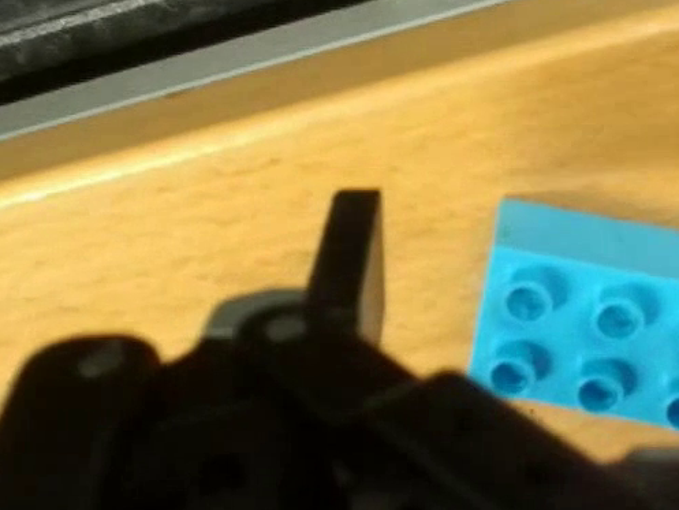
Can you see the small cyan-blue rectangular plastic brick? Write 1 for yes and 0 for no.
=> 1
Nearer to camera: the point at [100, 477], or the point at [278, 197]? Use a full sentence.
=> Out of the point at [100, 477] and the point at [278, 197], closest to the camera is the point at [100, 477].
Find the distance between the point at [672, 267] and the camera. Use a full sentence.
=> From where the picture was taken, the point at [672, 267] is about 7.2 inches away.
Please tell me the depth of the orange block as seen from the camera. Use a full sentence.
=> This image doesn't seem to have an orange block in it.
